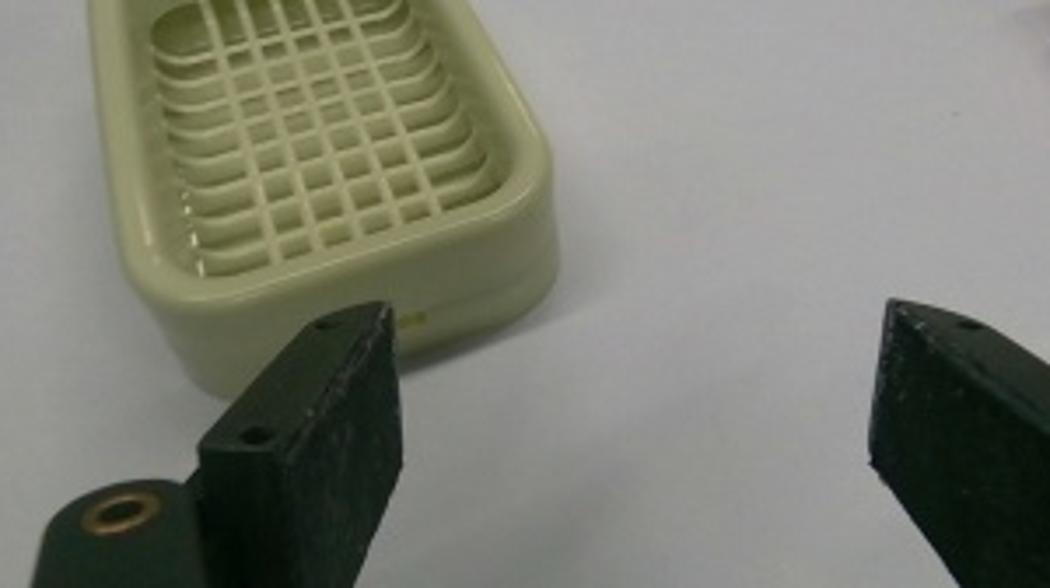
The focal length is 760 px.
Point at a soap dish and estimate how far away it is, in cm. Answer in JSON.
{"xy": [323, 134], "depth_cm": 17.9}
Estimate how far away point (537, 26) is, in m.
0.231
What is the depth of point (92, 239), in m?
0.182
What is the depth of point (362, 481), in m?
0.086
